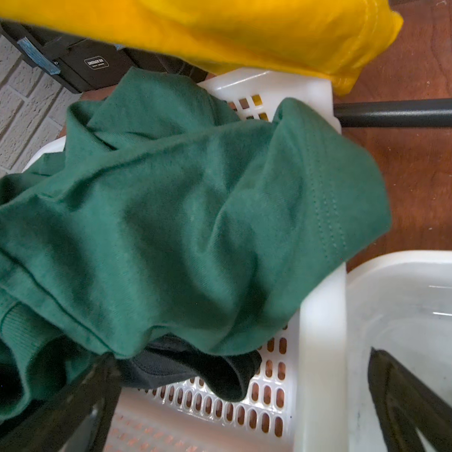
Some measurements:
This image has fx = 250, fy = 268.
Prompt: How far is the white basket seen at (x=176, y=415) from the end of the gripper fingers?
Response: 15.1 centimetres

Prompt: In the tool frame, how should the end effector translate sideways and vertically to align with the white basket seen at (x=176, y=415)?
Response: left 5.6 centimetres, down 13.0 centimetres

